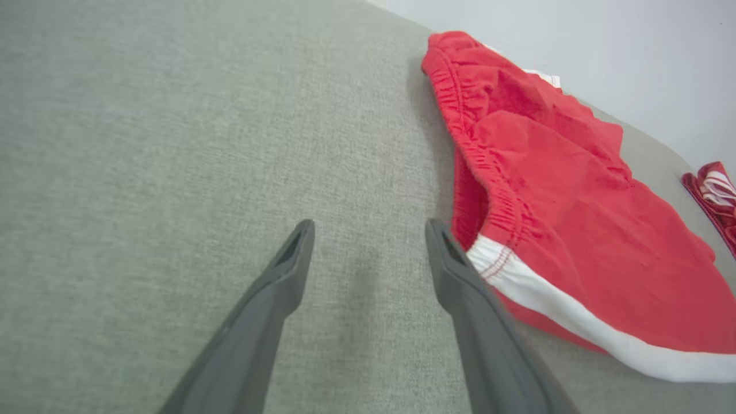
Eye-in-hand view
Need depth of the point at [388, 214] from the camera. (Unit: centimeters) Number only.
14.8
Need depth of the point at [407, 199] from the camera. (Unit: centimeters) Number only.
15.7
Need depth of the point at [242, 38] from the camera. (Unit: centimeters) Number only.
18.6
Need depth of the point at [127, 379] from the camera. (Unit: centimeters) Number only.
8.8
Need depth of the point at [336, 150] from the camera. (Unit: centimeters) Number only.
15.8
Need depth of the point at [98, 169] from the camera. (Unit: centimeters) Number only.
11.2
